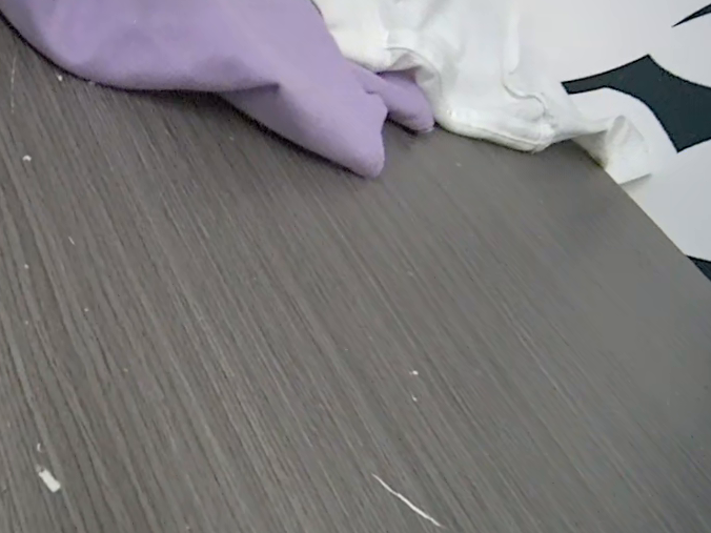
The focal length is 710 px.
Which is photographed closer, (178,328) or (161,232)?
(178,328)

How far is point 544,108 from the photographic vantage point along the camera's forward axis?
0.500 m

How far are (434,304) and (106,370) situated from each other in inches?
6.50

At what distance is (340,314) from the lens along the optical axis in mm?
279

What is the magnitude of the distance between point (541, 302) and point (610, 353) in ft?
0.116

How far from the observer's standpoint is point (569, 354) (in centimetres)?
36.4

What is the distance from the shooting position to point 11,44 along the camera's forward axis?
0.861ft

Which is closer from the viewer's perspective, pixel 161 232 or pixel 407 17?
pixel 161 232

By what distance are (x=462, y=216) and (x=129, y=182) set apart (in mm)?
192

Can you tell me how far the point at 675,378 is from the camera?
0.409m

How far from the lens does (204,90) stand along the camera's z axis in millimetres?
299

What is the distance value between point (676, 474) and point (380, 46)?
227 millimetres

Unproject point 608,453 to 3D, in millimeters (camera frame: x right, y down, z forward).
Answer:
(87, 68, 329)

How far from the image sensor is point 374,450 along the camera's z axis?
0.242 metres

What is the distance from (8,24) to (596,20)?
451mm

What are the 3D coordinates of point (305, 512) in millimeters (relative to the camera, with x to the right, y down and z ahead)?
(-14, 64, 205)

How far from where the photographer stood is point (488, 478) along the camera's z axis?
0.886 feet

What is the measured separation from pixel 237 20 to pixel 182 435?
0.598 ft

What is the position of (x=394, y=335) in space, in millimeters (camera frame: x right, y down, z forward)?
(11, 25, 291)

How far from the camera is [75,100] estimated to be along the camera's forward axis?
0.871 ft

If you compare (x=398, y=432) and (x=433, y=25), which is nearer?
(x=398, y=432)

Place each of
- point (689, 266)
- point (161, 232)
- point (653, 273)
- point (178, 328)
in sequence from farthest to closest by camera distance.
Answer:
point (689, 266) > point (653, 273) > point (161, 232) > point (178, 328)

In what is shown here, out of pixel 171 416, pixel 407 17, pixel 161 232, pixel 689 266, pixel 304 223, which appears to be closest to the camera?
pixel 171 416
